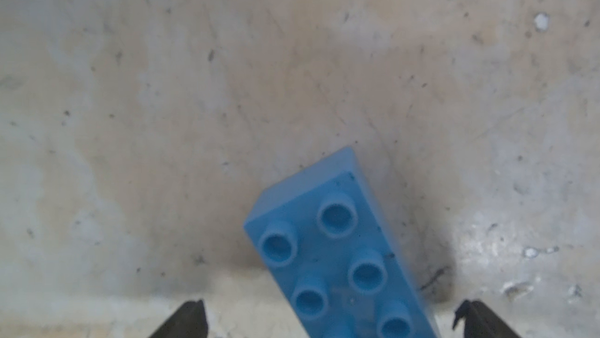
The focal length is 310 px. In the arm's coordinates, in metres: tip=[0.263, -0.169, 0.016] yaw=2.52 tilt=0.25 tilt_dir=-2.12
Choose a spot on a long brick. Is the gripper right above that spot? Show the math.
Long brick: pixel (349, 288)
Spot straight below the gripper: (321, 307)
Error right in the image ~ 0.008 m
Error up in the image ~ 0.017 m
Image right, in the arm's axes = (cos(yaw), sin(yaw)) = (cos(2.52), sin(2.52)) = (-0.813, 0.582)
Image up, in the arm's axes = (-sin(yaw), cos(yaw)) = (-0.582, -0.813)
Move = error right * image right + error up * image up = 0.008 * (-0.813, 0.582) + 0.017 * (-0.582, -0.813) = (-0.016, -0.009) m
Goal = tip + move = (0.263, -0.169) + (-0.016, -0.009) = (0.247, -0.178) m
Length of the move = sqrt((-0.016)**2 + (-0.009)**2) = 0.018 m
Lined up (within 0.02 m)? 0.018 < 0.02, so yes
